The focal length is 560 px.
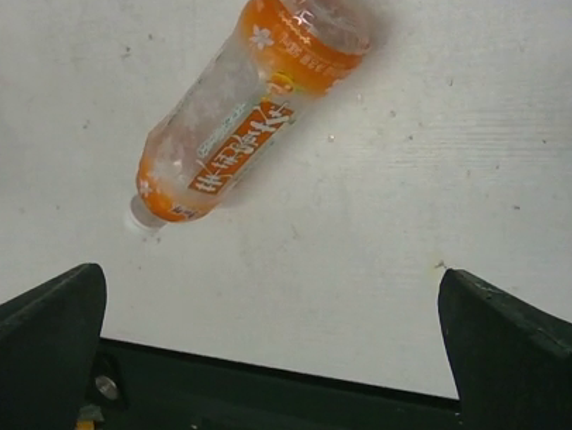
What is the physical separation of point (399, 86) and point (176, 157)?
0.452 ft

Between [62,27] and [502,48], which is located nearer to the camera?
[502,48]

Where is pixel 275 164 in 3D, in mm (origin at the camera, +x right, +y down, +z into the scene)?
(-7, -34, 376)

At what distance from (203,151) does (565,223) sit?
0.21m

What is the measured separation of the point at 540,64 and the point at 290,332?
0.26 m

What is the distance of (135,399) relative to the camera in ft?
1.88

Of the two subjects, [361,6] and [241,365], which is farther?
[241,365]

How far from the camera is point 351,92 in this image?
1.084 ft

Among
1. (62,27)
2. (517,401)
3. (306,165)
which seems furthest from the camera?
(62,27)

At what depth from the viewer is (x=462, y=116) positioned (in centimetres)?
30.7

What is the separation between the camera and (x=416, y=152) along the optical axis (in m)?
0.33

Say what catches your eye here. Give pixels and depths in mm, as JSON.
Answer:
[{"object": "orange bottle", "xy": [241, 105], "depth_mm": 297}]

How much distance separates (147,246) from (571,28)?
1.137 ft

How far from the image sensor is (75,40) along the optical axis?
41.0 centimetres

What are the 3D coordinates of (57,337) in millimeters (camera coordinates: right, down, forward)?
(-49, 26, 118)

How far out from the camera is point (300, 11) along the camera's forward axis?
0.26m

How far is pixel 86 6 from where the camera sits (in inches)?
15.44

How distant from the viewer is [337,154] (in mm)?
352
